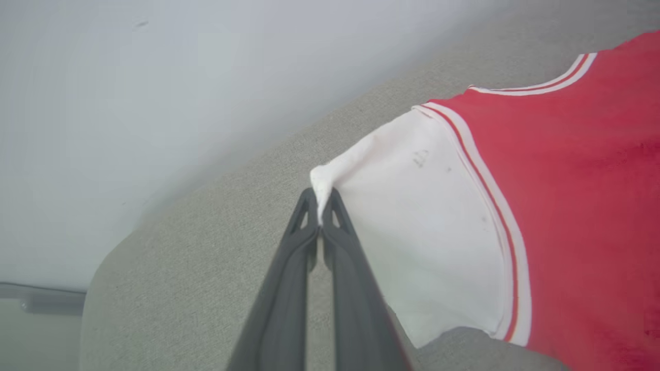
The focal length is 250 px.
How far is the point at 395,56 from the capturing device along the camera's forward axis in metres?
0.49

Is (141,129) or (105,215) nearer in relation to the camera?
(141,129)

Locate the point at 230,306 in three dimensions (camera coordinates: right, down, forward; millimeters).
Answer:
(-98, 131, 256)

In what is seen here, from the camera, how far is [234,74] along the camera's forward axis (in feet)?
1.29

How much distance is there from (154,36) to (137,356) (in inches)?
14.89

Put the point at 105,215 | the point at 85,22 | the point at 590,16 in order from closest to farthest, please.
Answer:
the point at 85,22 < the point at 590,16 < the point at 105,215

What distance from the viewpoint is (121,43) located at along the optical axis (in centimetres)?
30.4

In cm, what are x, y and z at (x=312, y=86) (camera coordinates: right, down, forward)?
(-2.8, -17.2, 47.0)

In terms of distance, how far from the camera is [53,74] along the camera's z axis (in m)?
0.29

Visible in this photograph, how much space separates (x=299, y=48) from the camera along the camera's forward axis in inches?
15.90

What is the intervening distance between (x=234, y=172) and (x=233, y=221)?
79 millimetres

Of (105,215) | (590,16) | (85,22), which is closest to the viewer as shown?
(85,22)

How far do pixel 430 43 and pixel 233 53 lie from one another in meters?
0.38

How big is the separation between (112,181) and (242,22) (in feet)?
1.20

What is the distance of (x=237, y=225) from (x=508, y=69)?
38.8 cm

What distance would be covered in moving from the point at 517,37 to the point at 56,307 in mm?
1085

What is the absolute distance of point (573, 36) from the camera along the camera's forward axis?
308 millimetres

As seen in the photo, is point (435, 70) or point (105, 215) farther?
point (105, 215)

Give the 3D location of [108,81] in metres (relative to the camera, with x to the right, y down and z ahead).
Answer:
(-0.294, -0.131, 0.329)

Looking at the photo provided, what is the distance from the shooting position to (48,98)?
31.2 centimetres

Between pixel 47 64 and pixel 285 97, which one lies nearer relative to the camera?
pixel 47 64

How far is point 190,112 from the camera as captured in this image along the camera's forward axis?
41.2cm

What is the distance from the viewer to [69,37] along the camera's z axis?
277 millimetres
